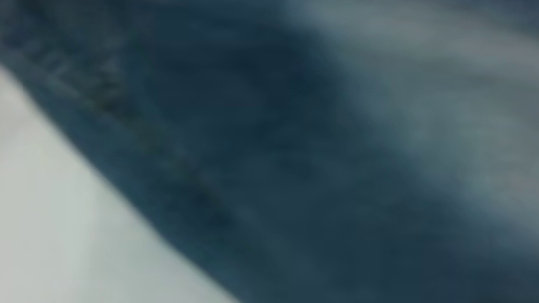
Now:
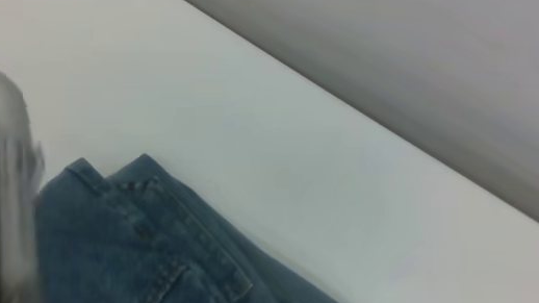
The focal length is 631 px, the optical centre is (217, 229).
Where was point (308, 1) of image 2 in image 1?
out of view
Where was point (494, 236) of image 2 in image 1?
out of view
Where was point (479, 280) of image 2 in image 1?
out of view
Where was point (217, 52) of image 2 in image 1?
out of view
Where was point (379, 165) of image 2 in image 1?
out of view
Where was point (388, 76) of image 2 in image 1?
out of view
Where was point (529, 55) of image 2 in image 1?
out of view
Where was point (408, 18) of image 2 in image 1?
out of view
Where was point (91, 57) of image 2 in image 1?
out of view
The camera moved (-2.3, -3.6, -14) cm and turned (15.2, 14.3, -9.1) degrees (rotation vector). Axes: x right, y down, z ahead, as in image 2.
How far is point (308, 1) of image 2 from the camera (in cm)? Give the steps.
Match in image 1: out of view, so can't triangulate
Depth by eye ~ 49.4 cm
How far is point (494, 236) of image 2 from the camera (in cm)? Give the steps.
Match in image 1: out of view, so can't triangulate
Depth by eye ~ 44.3 cm
